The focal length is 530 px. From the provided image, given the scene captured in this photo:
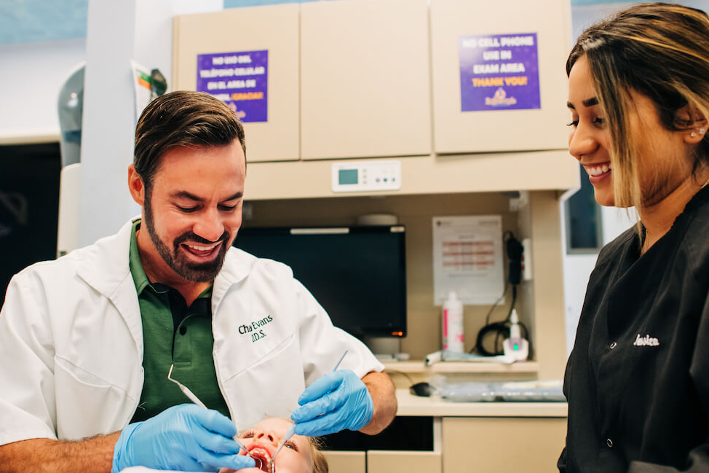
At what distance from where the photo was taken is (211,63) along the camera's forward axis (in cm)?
197

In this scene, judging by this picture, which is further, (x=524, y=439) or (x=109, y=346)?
(x=524, y=439)

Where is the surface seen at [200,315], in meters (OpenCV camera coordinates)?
(-0.37, 0.19, 1.25)

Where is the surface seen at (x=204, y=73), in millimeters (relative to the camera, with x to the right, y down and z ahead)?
(-552, -600, 1974)

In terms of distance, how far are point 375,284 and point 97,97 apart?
44.7 inches

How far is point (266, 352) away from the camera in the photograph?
1259 millimetres

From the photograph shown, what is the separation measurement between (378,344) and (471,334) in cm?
37

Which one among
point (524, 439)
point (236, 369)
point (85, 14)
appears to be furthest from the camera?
point (85, 14)

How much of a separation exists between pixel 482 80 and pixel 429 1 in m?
0.35

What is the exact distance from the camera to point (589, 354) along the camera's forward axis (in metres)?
0.96

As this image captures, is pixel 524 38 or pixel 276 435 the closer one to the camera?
pixel 276 435

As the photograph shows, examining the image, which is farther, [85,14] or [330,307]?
[85,14]

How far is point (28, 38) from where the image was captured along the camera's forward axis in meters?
3.46

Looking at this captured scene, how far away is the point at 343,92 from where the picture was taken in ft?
6.24

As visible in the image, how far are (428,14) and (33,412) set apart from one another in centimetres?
169

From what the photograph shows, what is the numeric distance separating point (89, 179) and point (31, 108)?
7.70 feet

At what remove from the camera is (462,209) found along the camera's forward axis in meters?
2.13

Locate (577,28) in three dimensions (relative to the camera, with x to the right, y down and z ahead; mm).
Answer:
(1383, -1285, 3380)

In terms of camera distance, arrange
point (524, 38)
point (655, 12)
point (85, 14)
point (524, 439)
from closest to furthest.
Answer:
point (655, 12) → point (524, 439) → point (524, 38) → point (85, 14)

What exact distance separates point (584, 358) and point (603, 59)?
0.52m

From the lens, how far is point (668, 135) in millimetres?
813

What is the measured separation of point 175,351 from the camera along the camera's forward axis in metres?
1.19

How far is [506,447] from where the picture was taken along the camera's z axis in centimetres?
157
